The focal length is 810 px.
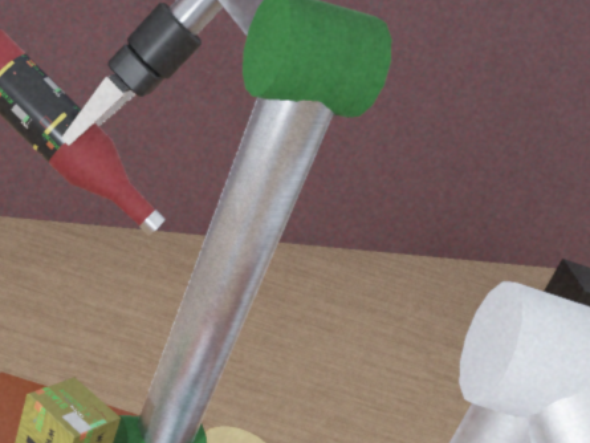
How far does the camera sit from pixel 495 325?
568mm

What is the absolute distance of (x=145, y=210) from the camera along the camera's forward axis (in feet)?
3.27

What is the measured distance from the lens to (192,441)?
578mm

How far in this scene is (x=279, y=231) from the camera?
19.46 inches

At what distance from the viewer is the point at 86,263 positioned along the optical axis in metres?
2.88

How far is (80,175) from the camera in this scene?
0.96 meters

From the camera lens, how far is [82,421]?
19.36 inches

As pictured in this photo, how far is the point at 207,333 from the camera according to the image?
1.694ft
